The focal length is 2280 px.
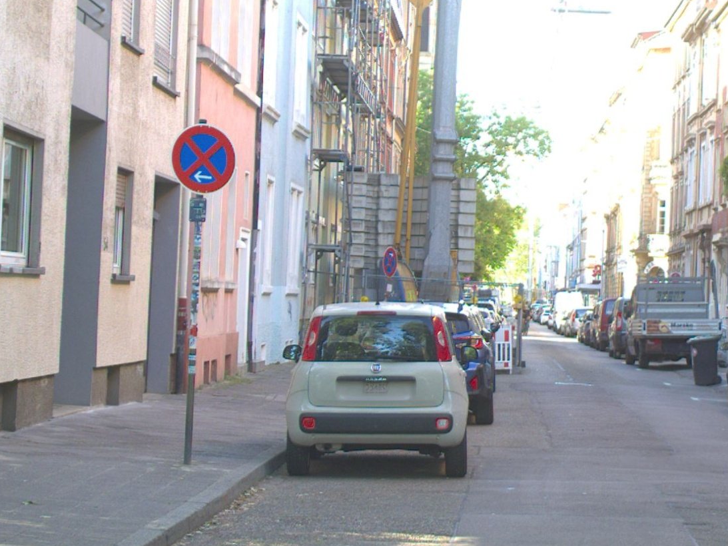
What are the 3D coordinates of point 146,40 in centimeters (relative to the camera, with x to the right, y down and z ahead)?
(-260, -276, 2731)

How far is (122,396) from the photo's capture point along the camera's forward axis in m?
26.5

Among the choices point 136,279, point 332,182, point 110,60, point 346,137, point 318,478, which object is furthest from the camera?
point 346,137

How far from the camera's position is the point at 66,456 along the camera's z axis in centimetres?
1909

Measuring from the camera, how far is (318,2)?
46083 mm

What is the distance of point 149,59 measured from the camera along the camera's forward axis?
2723 cm

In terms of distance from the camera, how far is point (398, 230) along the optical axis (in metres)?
54.3

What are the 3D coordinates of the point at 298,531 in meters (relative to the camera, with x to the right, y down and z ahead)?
(-0.45, 1.75, 15.60)

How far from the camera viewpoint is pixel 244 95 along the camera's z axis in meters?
35.1

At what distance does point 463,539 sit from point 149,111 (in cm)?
1311

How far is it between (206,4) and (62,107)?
1002 cm

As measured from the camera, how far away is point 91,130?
2359 cm

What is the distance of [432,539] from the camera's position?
49.7 ft

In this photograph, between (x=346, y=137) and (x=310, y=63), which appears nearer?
(x=310, y=63)

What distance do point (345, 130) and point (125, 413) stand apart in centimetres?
3234

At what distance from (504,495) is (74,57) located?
6.91m

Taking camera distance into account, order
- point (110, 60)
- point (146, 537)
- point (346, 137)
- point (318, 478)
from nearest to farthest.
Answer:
point (146, 537), point (318, 478), point (110, 60), point (346, 137)

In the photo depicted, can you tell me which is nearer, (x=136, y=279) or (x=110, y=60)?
(x=110, y=60)

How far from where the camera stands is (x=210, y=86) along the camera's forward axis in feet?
106

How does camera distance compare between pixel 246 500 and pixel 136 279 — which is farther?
pixel 136 279

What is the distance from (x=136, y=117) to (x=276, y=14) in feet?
45.6

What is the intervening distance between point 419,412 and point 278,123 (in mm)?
21359

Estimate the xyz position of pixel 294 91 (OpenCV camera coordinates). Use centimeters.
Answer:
(-134, -348, 4397)
